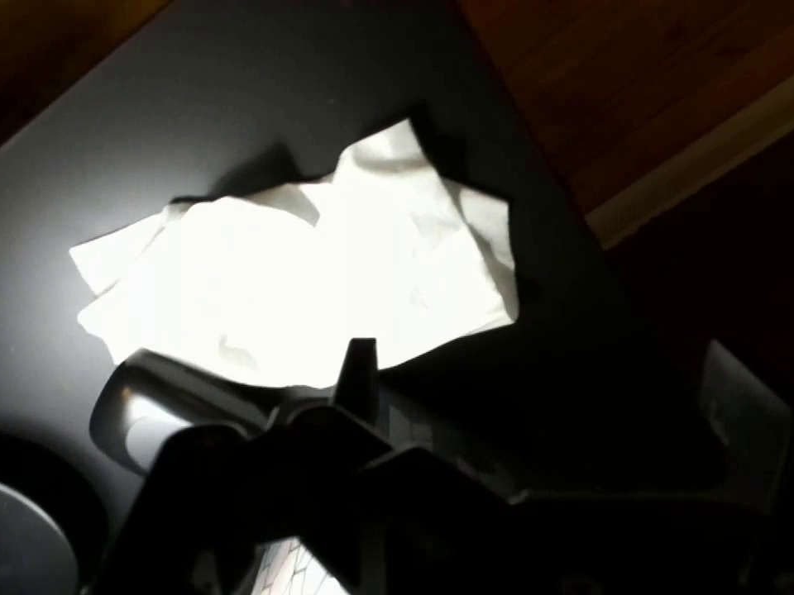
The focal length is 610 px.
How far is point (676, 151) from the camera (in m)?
0.944
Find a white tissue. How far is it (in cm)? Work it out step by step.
Location: (241, 283)
Edge pixels: (108, 348), (505, 204)
Apparent span = sqrt((505 - 108)^2 + (348 - 204)^2) = 422 px
Physical span: about 20.8 cm
Distance = focal length * physical span / apparent span = 610 * 20.8 / 422 = 30.1 cm
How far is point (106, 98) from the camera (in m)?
0.260
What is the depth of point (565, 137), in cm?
93.0
